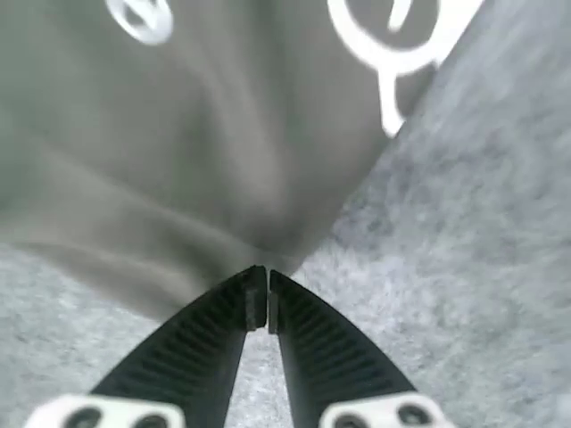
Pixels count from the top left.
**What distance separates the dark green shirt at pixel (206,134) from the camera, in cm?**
12.1 centimetres.

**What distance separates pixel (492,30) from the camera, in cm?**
10.4 centimetres.

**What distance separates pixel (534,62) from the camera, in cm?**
10.8 centimetres.

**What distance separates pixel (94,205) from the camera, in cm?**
13.4 centimetres.

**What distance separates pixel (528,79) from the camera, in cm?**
11.1 centimetres.

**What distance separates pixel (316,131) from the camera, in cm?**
12.0 centimetres.

